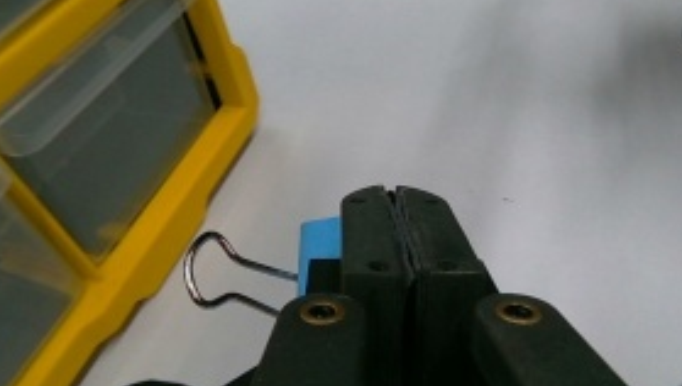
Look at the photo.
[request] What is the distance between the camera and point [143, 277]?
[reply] The camera is separated from point [143, 277] by 23.7 cm.
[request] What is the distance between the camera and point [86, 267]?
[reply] The camera is separated from point [86, 267] by 21.9 cm.
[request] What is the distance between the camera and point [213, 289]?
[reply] The camera is separated from point [213, 289] by 24.6 cm.
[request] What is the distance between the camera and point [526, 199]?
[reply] The camera is separated from point [526, 199] by 25.6 cm.
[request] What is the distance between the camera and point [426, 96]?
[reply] The camera is separated from point [426, 96] by 32.1 cm.
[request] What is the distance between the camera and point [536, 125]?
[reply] The camera is separated from point [536, 125] by 29.0 cm.
